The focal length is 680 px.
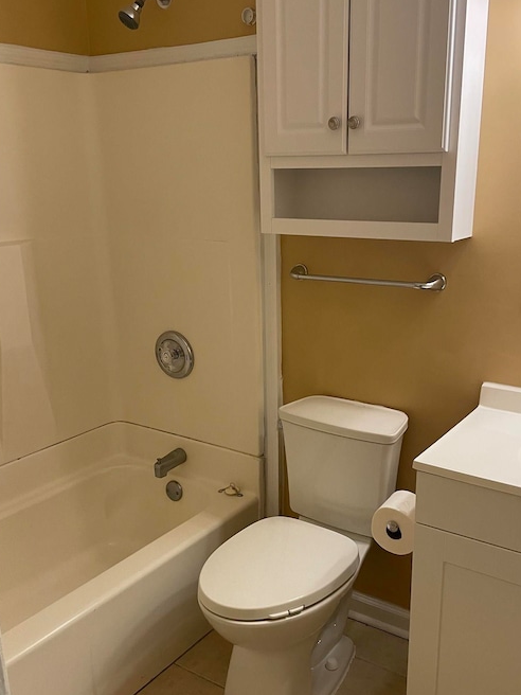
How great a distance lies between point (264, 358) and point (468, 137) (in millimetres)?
945

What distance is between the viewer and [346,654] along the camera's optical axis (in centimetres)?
207

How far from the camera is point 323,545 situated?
1848 millimetres

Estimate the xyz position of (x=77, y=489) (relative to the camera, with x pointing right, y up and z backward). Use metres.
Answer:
(-0.66, -0.52, -2.50)

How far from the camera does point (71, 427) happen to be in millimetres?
2505

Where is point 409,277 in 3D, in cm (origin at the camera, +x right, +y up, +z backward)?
(42, 20, -194)

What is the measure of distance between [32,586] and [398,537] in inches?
51.8

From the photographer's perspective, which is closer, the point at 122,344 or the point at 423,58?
the point at 423,58

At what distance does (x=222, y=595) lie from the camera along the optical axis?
5.46 feet

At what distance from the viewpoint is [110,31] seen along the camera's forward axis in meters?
2.37

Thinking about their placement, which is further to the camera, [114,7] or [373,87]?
[114,7]

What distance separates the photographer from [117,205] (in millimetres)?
2474

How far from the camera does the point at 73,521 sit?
8.12ft

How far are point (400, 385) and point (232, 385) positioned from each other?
598mm

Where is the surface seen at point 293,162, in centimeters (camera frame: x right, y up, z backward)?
(9, 50, -188)

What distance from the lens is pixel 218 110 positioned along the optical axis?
83.9 inches

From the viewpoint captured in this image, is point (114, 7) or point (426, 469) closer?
point (426, 469)

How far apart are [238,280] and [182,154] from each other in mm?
443

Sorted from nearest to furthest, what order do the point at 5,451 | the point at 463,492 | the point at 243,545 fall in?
the point at 463,492 → the point at 243,545 → the point at 5,451

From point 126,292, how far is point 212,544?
0.97m

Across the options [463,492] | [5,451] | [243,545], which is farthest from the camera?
[5,451]

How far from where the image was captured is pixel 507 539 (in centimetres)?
144

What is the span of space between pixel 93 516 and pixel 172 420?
47cm
